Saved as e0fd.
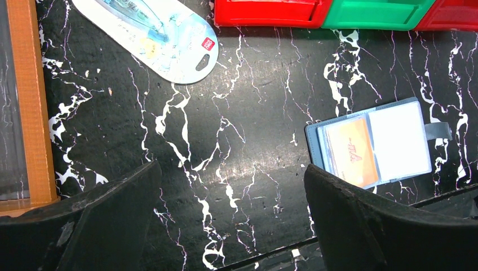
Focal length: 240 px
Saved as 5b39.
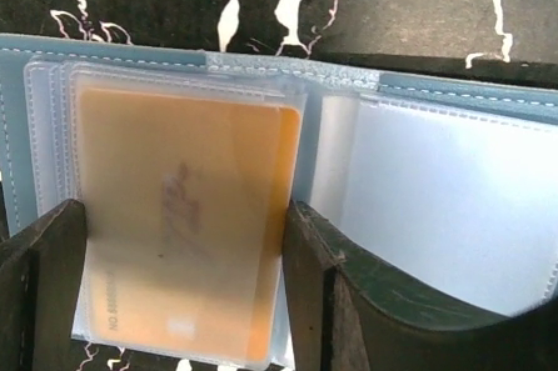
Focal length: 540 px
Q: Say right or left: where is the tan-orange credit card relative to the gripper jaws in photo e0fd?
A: Right.
